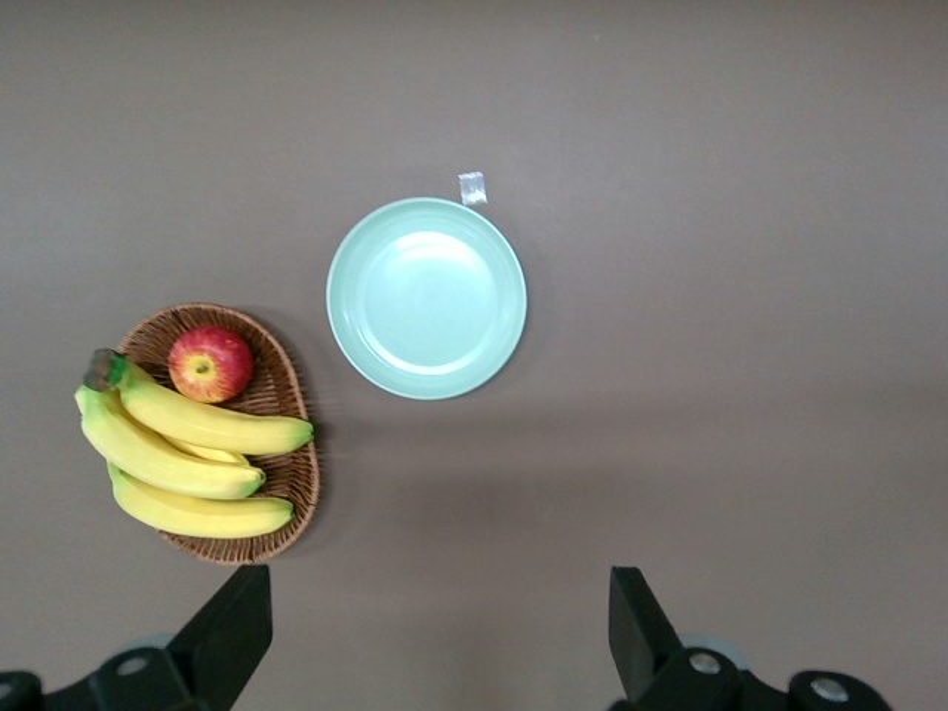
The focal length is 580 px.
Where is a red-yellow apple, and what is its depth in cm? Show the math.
Position in the image: (209, 362)
Edges: (210, 326), (210, 402)
Span in pixels = 402 - 326 = 76 px
Real span ≈ 7.3 cm
Distance from the camera = focal length × real span / span in pixels = 580 × 7.3 / 76 = 55.7 cm
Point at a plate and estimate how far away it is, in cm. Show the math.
Position in the image: (425, 288)
Edges: (427, 199), (427, 399)
Span in pixels = 399 - 199 = 200 px
Real span ≈ 19.9 cm
Distance from the camera = focal length × real span / span in pixels = 580 × 19.9 / 200 = 57.7 cm
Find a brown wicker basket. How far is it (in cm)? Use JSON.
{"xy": [271, 393], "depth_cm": 60.0}
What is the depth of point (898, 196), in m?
0.547
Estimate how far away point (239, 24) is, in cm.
56.7
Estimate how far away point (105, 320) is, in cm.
61.8
